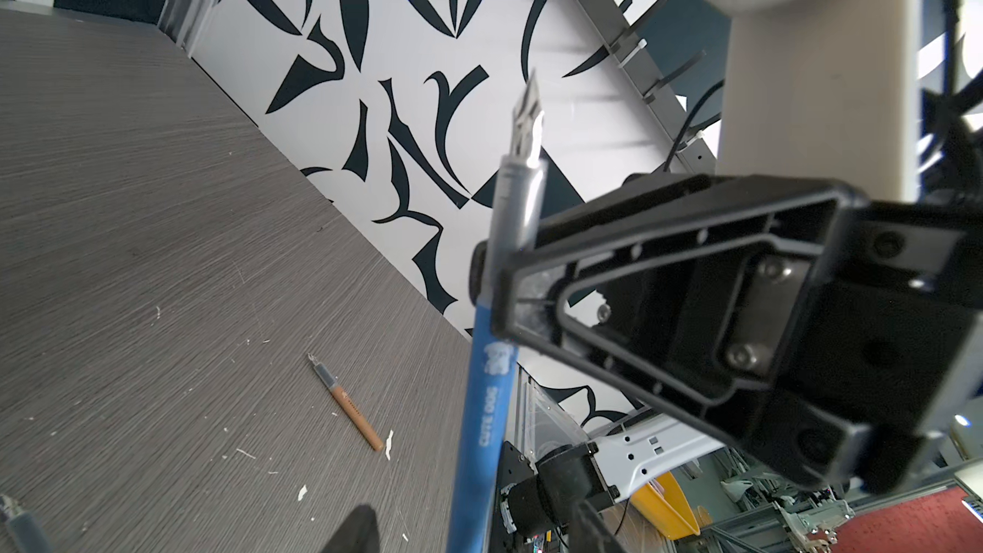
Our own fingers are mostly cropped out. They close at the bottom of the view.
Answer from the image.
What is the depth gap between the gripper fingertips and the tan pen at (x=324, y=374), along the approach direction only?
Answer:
0.271 metres.
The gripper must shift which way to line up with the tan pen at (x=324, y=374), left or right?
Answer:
Left.
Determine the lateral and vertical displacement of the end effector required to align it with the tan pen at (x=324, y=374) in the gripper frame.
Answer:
Left 0.152 metres / down 0.145 metres.
